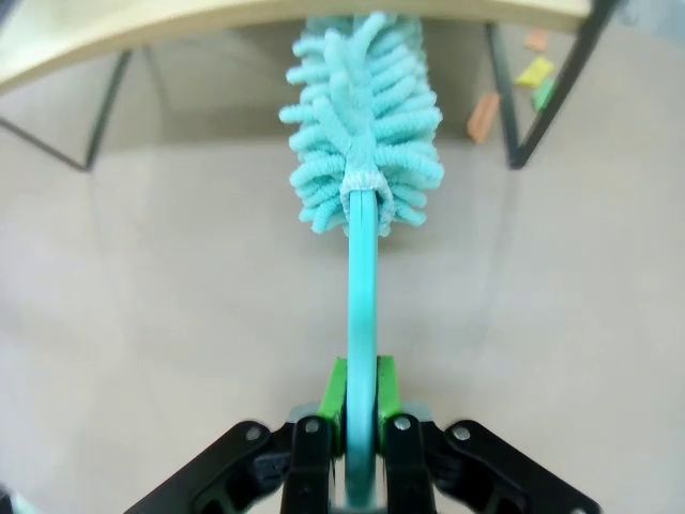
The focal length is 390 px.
Query: What depth would a depth sensor at the camera report for point <26, 402>?
Result: Maybe 30 cm.
Query: What's the distance to point <210, 303> from the camera position?
Result: It's 29 cm away.
Query: From the camera's point of view, which is nearer: point <324, 284> or point <158, 61>?
Result: Point <324, 284> sits closer.
Query: Tell me the distance between the camera and point <581, 488>.
Result: Depth: 22 cm.
